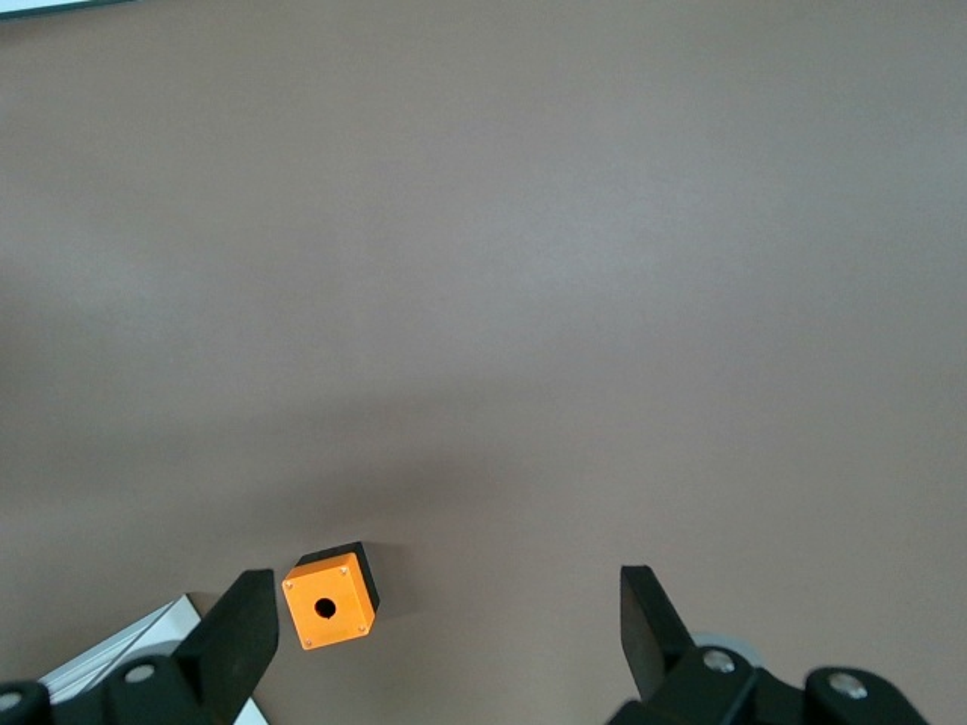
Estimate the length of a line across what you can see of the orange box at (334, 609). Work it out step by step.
Actual span ≈ 9.4 cm
Edge pixels: (318, 553), (344, 640)
Span in the image = √((344 − 318)² + (640 − 553)²) = 91 px
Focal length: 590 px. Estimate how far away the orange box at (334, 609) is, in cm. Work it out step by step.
Distance from the camera = focal length × actual span ÷ span in the image = 590 × 9.4 ÷ 91 = 60.9 cm
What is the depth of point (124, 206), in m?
0.617
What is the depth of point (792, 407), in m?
0.627
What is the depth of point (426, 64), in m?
0.595
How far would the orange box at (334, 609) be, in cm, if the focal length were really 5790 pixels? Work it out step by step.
Distance from the camera = focal length × actual span ÷ span in the image = 5790 × 9.4 ÷ 91 = 598.1 cm
